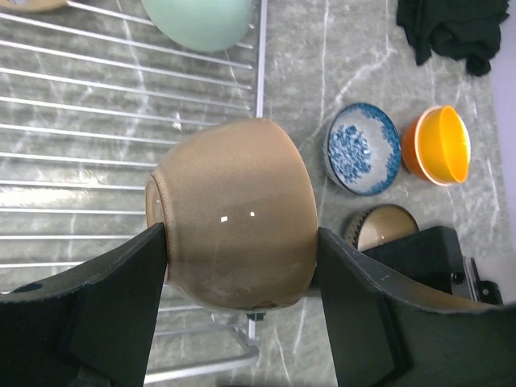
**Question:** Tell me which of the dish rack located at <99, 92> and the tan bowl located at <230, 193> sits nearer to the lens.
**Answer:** the tan bowl

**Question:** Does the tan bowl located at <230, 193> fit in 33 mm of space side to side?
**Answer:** no

